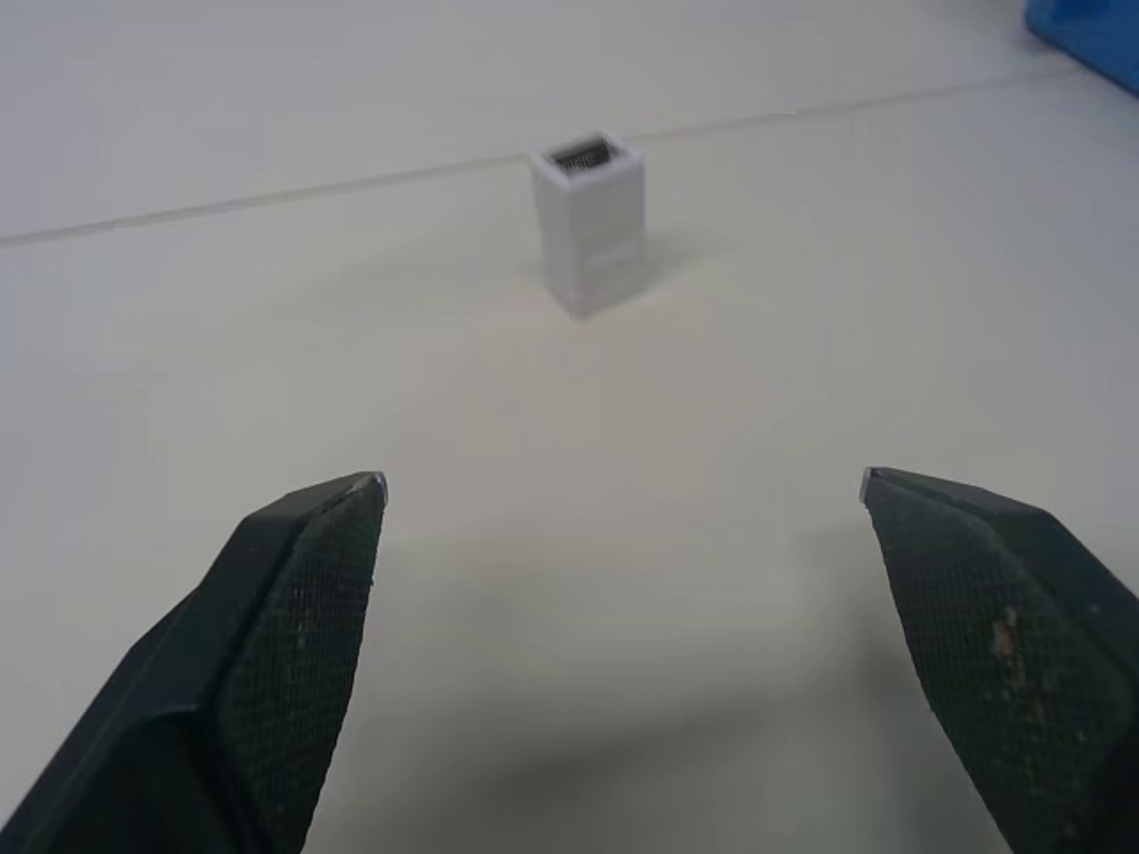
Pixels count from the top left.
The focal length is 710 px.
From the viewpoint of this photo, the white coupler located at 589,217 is 6.0 in away.
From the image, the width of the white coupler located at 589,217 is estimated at 1.0 in.
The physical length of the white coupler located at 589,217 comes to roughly 1.6 in.
